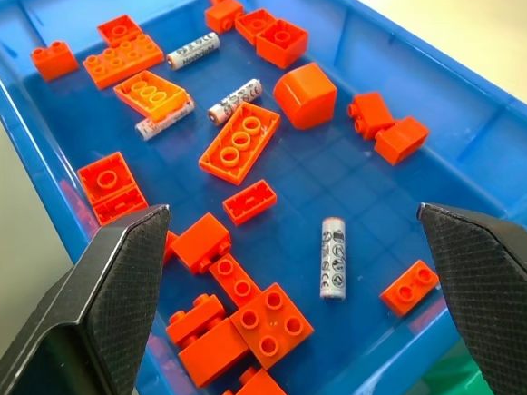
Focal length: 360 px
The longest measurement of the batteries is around five centimetres.
